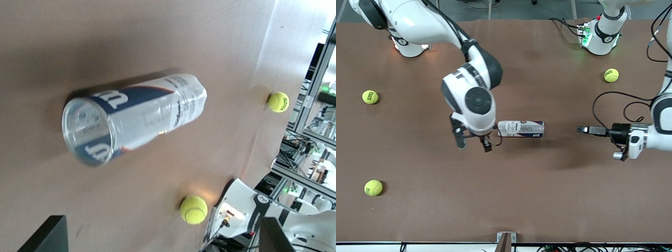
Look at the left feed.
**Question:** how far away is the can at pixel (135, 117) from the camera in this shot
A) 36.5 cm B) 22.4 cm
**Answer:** A

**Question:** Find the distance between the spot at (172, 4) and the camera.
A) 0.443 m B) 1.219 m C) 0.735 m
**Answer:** A

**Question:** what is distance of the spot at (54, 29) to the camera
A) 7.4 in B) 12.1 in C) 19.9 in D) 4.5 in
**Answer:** B

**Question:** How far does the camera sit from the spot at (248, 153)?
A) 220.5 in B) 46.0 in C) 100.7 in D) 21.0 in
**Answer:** B

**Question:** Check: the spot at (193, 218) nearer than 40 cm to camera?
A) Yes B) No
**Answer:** B

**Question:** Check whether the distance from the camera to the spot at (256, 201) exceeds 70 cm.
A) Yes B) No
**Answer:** A

